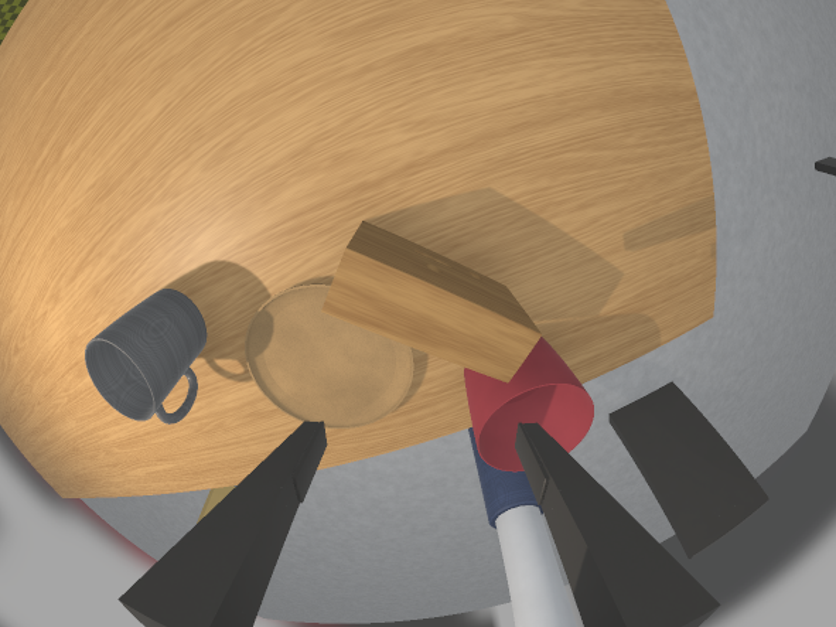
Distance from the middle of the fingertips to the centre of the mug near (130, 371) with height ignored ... 245 mm
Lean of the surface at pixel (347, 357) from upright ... 90°
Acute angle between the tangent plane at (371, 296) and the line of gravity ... 90°
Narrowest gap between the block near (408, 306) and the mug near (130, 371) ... 153 mm
